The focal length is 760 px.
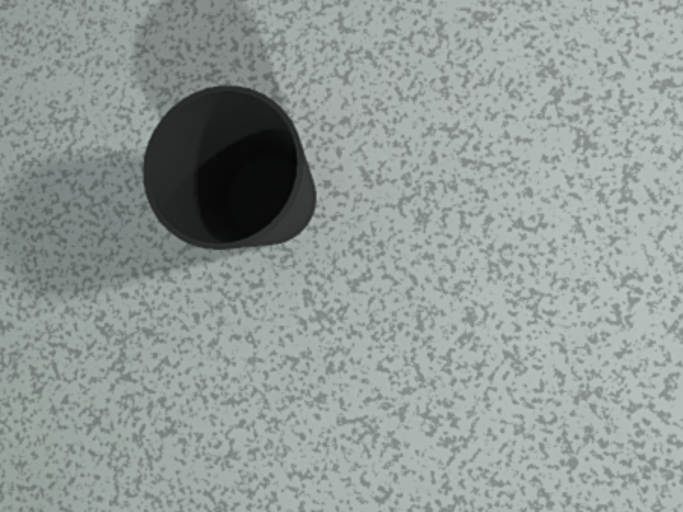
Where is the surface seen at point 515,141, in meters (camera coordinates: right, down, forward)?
(0.102, -0.067, 0.451)

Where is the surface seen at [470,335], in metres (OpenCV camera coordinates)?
(0.073, 0.045, 0.445)

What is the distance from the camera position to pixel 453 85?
0.46 m

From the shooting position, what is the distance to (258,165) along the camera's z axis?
470 millimetres

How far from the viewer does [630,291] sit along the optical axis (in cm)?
43.4

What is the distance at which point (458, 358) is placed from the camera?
44.5 cm

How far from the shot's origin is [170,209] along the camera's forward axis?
0.39 metres

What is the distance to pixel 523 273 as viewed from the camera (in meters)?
0.44

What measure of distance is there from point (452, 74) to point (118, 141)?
21.8 cm

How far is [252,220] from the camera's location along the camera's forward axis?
467 millimetres

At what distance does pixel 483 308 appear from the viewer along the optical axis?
0.45m

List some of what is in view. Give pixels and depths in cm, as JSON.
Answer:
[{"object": "cup", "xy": [229, 171], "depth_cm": 46.2}]
